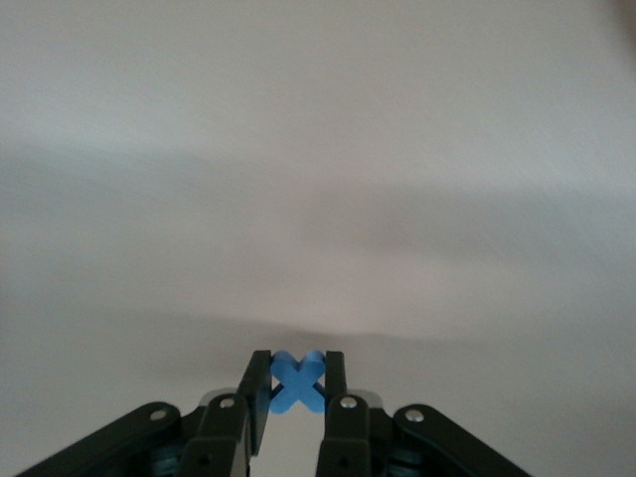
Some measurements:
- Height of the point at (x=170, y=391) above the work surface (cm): 0
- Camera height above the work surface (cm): 18
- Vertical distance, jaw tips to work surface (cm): 3
